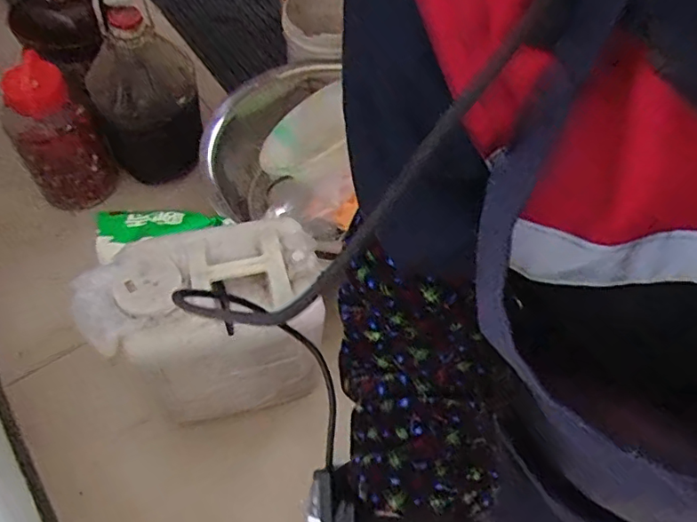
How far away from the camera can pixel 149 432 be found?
1.11m

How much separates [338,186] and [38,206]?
727mm

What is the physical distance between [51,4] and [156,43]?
0.807 feet

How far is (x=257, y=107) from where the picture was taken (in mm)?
1400

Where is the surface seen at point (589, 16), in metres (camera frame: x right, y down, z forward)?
(0.064, -0.065, 0.152)

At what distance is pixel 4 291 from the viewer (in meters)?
1.25

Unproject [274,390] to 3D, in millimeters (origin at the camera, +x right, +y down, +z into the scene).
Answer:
(-140, 244, 1048)

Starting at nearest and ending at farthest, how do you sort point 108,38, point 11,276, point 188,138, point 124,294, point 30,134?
point 124,294 < point 108,38 < point 30,134 < point 11,276 < point 188,138

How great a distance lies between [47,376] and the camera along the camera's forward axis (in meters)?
1.15

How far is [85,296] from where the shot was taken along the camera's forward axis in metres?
0.83

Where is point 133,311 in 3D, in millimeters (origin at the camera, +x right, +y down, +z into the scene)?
(-327, 77, 835)

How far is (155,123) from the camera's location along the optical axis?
4.304 feet

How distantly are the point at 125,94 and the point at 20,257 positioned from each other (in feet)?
1.75

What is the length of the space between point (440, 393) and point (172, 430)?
927mm

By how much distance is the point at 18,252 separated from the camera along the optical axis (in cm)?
133.8

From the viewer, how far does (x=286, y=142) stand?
4.343 ft

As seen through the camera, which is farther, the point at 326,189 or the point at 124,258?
the point at 326,189

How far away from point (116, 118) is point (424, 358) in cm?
109.8

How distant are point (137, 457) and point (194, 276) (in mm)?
445

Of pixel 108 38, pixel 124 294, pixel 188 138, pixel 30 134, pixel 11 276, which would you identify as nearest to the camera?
pixel 124 294

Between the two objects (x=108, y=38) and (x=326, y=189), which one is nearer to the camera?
(x=108, y=38)

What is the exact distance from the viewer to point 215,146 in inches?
50.24
